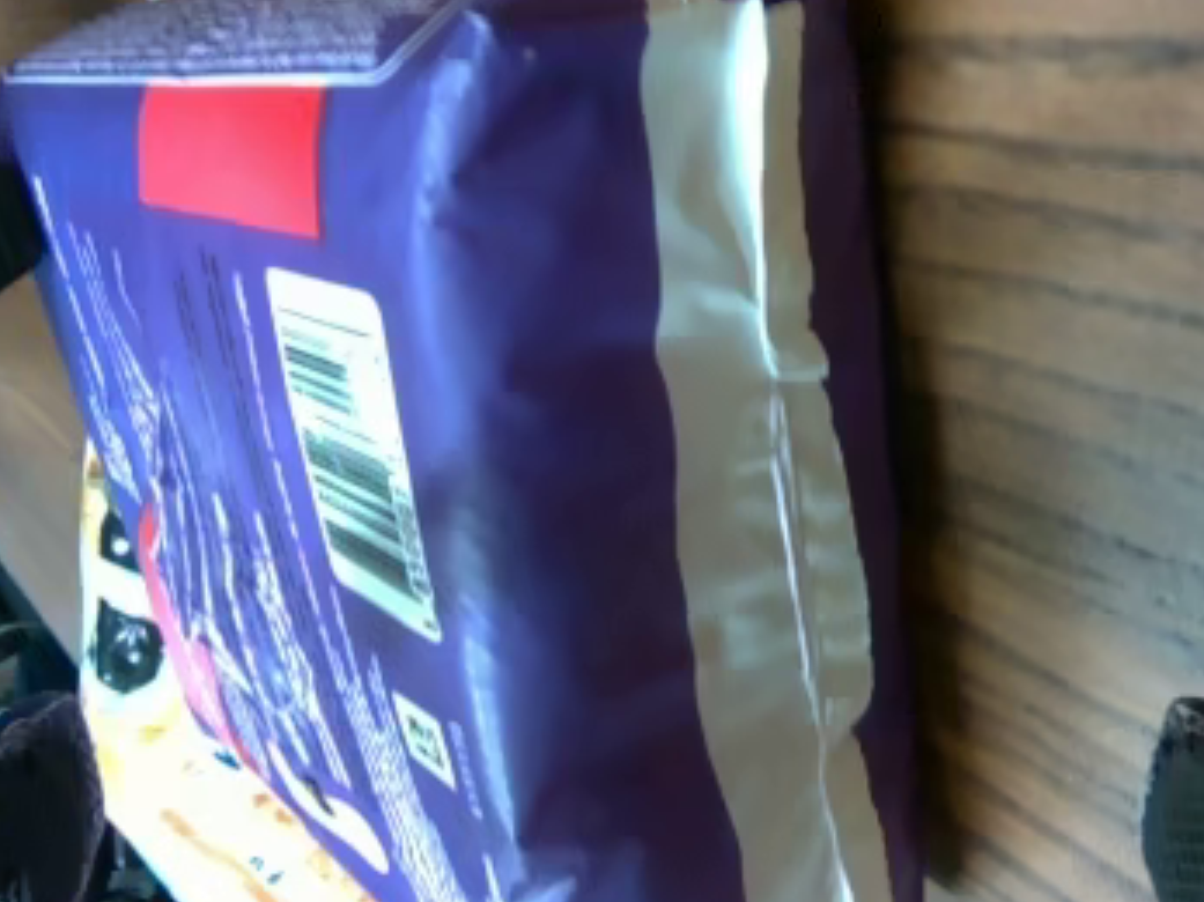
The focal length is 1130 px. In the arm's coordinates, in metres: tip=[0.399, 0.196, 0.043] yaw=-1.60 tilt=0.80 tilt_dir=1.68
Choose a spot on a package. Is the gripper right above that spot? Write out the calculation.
Package: at (459, 282)
Spot straight below the gripper: (762, 640)
Gap right in the picture ~ -0.016 m
Gap up in the picture ~ 0.039 m
Picture right, in the arm's axes = (cos(yaw), sin(yaw)) = (cos(-1.60), sin(-1.60)) = (-0.029, -1.000)
Picture up, in the arm's axes = (-sin(yaw), cos(yaw)) = (1.000, -0.029)
Move = gap right * picture right + gap up * picture up = -0.016 * (-0.029, -1.000) + 0.039 * (1.000, -0.029) = (0.039, 0.015) m
New position = tip + move = (0.399, 0.196) + (0.039, 0.015) = (0.438, 0.211) m
Distance to move = sqrt(0.039**2 + 0.015**2) = 0.042 m
Lined up (within 0.02 m)? 0.042 >= 0.02, so no
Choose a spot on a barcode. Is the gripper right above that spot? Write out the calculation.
Barcode: at (327, 313)
Spot straight below the gripper: (762, 640)
Gap right in the picture ~ -0.033 m
Gap up in the picture ~ 0.031 m
Picture right, in the arm's axes = (cos(yaw), sin(yaw)) = (cos(-1.60), sin(-1.60)) = (-0.029, -1.000)
Picture up, in the arm's axes = (-sin(yaw), cos(yaw)) = (1.000, -0.029)
Move = gap right * picture right + gap up * picture up = -0.033 * (-0.029, -1.000) + 0.031 * (1.000, -0.029) = (0.032, 0.032) m
New position = tip + move = (0.399, 0.196) + (0.032, 0.032) = (0.431, 0.228) m
Distance to move = sqrt(0.032**2 + 0.032**2) = 0.045 m
Lined up (within 0.02 m)? 0.045 >= 0.02, so no
